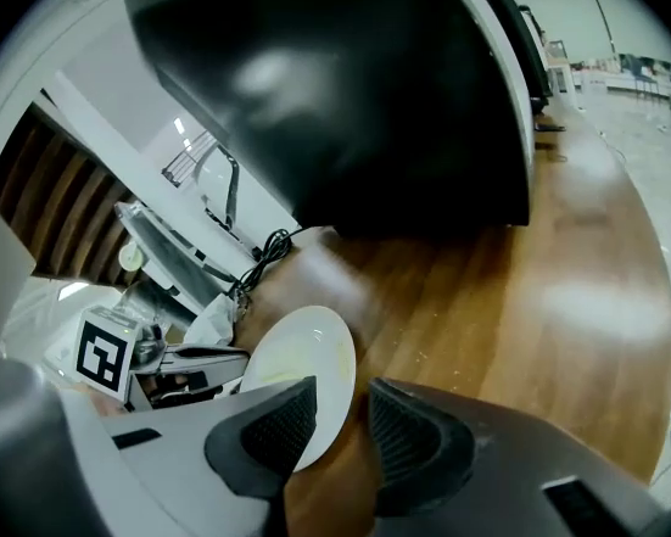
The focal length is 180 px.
the surface at [261, 380]–the surface at [259, 298] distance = 20.5 cm.
camera-to-surface at [259, 298] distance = 35.5 cm.
the surface at [252, 328] z-depth = 29.4 cm.
distance to the surface at [244, 207] minus distance to the surface at [431, 382] = 129.8 cm.
depth of the surface at [308, 294] = 24.8 cm.
the surface at [196, 379] distance from viewpoint = 14.5 cm.
